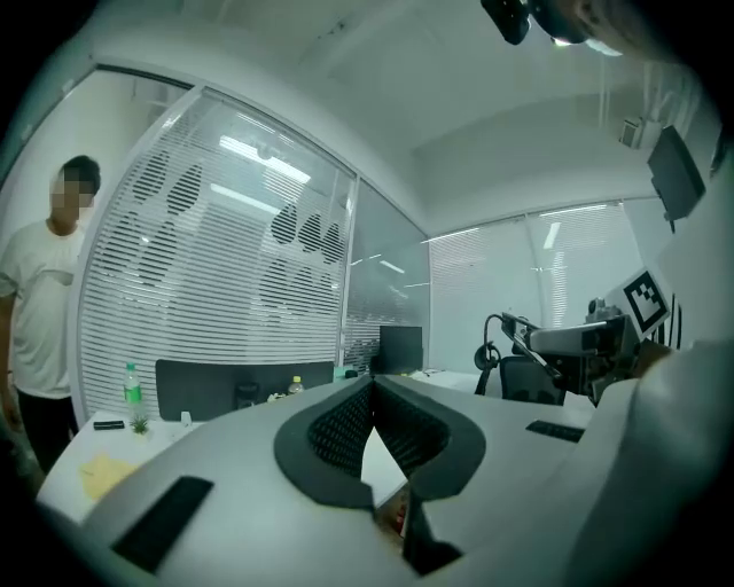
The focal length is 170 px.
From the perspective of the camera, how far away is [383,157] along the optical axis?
1487 mm

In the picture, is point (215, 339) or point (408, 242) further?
point (408, 242)

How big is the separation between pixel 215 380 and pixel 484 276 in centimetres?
208.7

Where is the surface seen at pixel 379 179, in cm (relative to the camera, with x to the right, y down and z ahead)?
(10.0, -102.0, 138.8)

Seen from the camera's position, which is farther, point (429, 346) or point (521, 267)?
point (429, 346)

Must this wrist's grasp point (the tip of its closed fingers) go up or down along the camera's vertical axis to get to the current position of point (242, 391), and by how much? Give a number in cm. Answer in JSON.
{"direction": "down", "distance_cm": 29.0}

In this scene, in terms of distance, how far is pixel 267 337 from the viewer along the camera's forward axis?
71.9 cm

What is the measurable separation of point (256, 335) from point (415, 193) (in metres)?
2.151

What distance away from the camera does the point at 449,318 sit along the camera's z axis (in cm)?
172.0

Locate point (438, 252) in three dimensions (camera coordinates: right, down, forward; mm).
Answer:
(826, -469, 1910)

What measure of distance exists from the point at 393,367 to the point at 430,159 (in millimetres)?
2720

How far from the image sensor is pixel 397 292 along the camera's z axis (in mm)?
1454

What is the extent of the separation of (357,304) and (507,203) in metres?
1.869

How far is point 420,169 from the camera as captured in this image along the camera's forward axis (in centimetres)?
213.0

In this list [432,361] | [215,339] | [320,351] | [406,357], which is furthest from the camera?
[432,361]

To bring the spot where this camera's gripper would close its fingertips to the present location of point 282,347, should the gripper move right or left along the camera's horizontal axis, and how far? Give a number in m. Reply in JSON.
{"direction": "left", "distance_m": 0.416}

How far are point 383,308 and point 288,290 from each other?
0.723 metres

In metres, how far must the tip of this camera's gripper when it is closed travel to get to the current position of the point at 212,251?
0.835

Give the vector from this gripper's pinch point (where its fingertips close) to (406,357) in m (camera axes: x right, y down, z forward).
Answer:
(0.275, 0.419, 1.097)

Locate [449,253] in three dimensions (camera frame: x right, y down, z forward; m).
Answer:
(0.916, -0.440, 1.825)

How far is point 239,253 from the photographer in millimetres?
658

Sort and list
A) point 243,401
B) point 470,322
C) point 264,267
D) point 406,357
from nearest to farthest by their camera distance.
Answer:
point 243,401, point 264,267, point 406,357, point 470,322

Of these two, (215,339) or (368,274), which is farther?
(368,274)

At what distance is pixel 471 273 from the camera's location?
1.626 meters

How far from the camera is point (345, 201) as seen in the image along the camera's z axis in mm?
1128

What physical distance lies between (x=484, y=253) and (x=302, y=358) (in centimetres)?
185.1

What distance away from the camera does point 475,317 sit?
154.3 cm
